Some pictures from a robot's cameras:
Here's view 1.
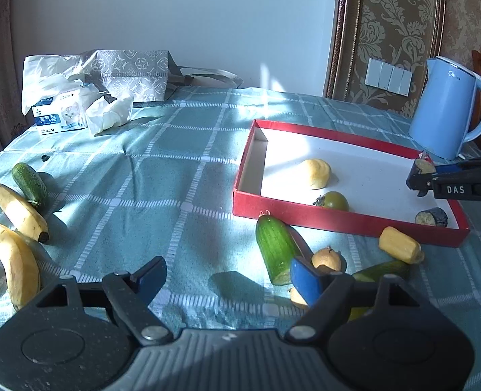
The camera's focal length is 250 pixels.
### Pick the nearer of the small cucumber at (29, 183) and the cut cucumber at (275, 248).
The cut cucumber

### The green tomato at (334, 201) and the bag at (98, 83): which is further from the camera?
The bag

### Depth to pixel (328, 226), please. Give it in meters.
0.252 m

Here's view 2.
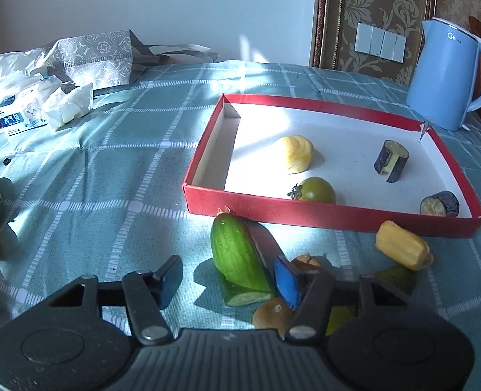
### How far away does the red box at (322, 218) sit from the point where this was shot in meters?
0.194 m

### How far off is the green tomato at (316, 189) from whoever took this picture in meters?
0.193 m

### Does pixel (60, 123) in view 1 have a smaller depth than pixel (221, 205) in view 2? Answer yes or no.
No

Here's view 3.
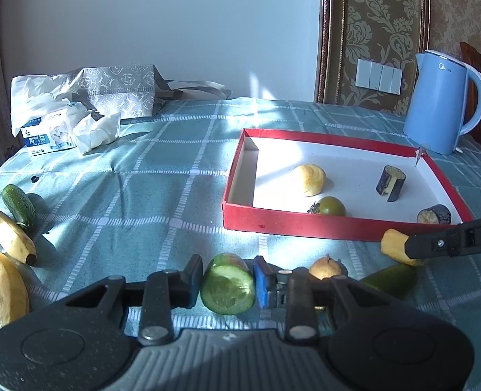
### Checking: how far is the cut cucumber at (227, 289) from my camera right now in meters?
0.129 m

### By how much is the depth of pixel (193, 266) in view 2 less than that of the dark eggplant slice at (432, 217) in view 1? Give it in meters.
0.057 m

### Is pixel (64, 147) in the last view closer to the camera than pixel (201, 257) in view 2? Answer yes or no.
No

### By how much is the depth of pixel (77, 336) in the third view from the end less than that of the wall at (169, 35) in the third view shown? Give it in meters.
0.609 m

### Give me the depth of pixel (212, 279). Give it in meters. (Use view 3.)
0.130 m

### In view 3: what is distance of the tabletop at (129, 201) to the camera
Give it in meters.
0.281 m

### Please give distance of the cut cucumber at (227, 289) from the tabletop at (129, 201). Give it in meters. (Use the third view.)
0.202 m

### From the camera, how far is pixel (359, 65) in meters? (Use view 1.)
0.632 m

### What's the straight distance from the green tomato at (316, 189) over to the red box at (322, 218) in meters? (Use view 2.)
0.023 m

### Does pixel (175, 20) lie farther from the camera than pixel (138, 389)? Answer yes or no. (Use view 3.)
Yes

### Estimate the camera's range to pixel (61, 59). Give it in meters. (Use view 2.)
0.375 m

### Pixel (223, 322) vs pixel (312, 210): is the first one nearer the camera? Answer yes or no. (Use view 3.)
Yes

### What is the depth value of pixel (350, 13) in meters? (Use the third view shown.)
0.539 m

